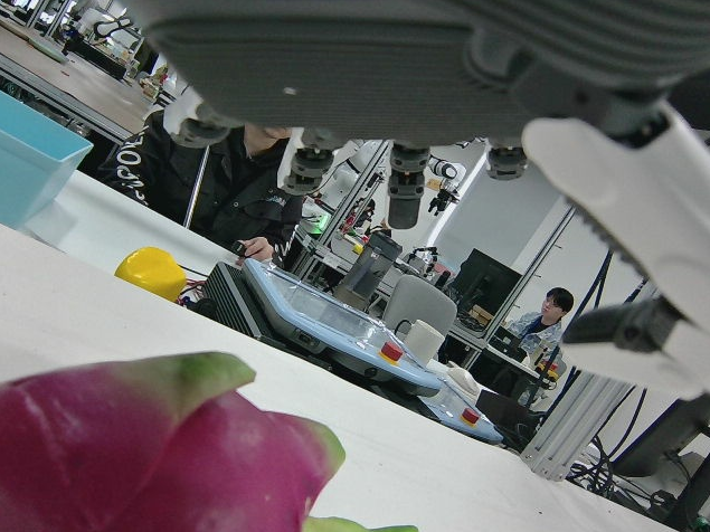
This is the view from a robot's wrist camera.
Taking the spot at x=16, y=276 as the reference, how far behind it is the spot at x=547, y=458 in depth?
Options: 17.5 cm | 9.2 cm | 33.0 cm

33.0 cm

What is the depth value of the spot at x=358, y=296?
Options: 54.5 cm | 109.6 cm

109.6 cm

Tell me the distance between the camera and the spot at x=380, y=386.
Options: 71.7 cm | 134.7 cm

71.7 cm

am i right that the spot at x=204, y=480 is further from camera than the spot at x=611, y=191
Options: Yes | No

Yes

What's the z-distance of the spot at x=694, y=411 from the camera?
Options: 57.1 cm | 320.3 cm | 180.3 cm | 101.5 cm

101.5 cm

